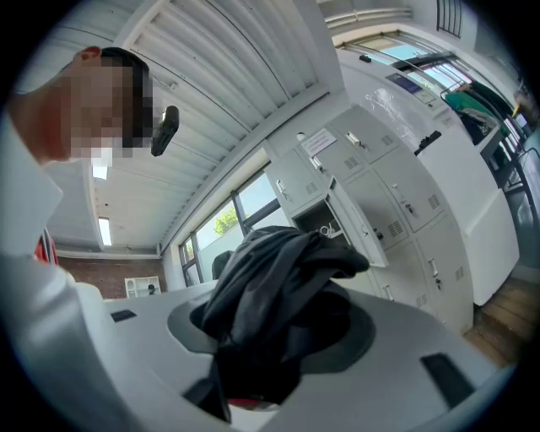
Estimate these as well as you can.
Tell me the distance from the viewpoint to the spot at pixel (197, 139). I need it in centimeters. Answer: 146.3
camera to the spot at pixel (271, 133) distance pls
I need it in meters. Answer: 1.618
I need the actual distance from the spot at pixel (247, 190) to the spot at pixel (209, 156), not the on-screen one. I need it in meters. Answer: 0.825
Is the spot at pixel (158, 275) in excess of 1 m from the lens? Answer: Yes.
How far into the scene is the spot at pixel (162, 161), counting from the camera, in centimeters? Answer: 144.4
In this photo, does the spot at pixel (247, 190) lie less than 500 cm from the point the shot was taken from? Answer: Yes.
